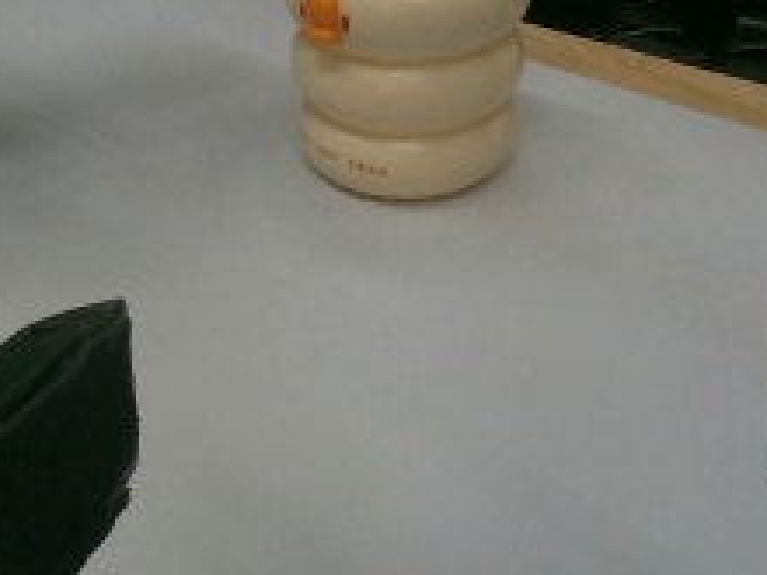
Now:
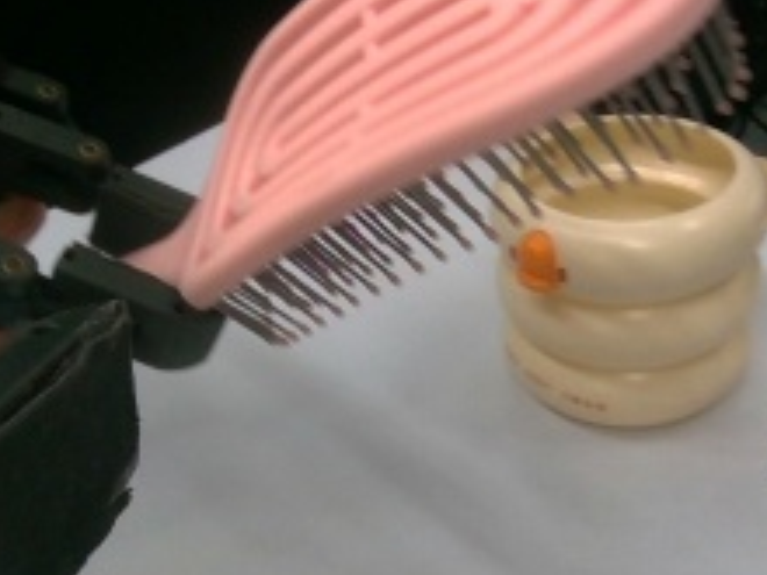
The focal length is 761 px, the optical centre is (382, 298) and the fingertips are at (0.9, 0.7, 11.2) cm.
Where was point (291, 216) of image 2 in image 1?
out of view
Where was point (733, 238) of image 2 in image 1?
[498, 3]
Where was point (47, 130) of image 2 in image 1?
out of view
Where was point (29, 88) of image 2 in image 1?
out of view
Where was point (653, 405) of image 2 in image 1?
[431, 174]
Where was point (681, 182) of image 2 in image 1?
out of view
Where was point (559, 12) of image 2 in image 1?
out of view
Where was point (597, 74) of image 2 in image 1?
out of view
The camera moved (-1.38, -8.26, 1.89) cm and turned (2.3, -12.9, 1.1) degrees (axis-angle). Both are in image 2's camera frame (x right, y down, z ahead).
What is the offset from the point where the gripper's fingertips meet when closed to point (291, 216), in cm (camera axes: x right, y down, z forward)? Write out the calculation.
In image 1: out of view, so can't triangulate
Estimated depth ≈ 13.7 cm
Right of the camera = (x − centre x) × depth ÷ focal length = (291 − 382) × 13.7 ÷ 761 = -1.6 cm
Down from the camera = (y − centre y) × depth ÷ focal length = (216 − 298) × 13.7 ÷ 761 = -1.5 cm
From the fingertips = (right, down, depth) − fingertips = (-1.6, -1.5, 13.7) − (0.9, 0.7, 11.2) = (-2.5, -2.2, 2.5) cm
Between the fingers? no
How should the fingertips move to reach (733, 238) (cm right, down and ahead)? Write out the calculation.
In image 1: (498, 3)
Lens distortion: small
Without the rotation = (498, 3) rotated by (-2.3, 12.9, -1.1) degrees = (674, 17)
Disparity in y = 17 − 238 = -221 px
Pixels from centre = 17 − 298 = -281 px
Depth = (focal length × move down − pixels from centre × move ahead) ÷ disparity = (761 × (-8.26) − (-281) × 1.89) ÷ (-221) = (-6285.86 − (-531.09)) ÷ (-221) = -5754.77 ÷ (-221) = 26.0 cm
Right of the camera = (x − centre x) × depth ÷ focal length = (733 − 382) × 26.0 ÷ 761 = 12.0 cm
Down from the camera = (y − centre y) × depth ÷ focal length = (238 − 298) × 26.0 ÷ 761 = -2.0 cm
From the fingertips = (right, down, depth) − fingertips = (12.0, -2.0, 26.0) − (0.9, 0.7, 11.2) = (11.1, -2.7, 14.8) cm
Between the fingers? no
